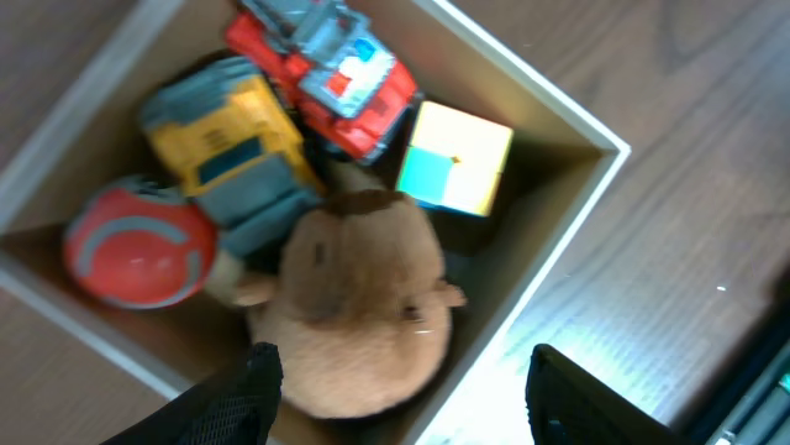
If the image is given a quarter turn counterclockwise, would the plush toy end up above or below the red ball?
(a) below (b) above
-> (b) above
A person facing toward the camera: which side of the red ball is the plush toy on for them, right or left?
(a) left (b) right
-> (a) left
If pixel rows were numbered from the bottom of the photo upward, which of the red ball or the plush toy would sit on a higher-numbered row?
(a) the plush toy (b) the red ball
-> (b) the red ball
